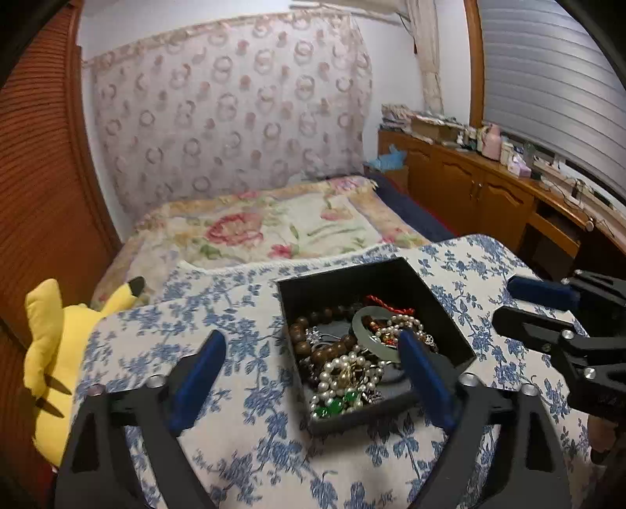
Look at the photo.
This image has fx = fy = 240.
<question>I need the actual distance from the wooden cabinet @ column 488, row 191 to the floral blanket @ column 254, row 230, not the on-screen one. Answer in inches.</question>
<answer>about 50.6in</answer>
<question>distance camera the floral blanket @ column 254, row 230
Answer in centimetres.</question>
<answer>about 95.7cm</answer>
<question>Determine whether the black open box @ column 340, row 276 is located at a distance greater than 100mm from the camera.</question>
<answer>yes</answer>
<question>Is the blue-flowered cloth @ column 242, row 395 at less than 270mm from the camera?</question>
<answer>yes</answer>
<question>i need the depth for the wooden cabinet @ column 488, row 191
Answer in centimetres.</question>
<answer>about 106.3cm</answer>
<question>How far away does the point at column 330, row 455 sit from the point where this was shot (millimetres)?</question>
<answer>about 141mm</answer>
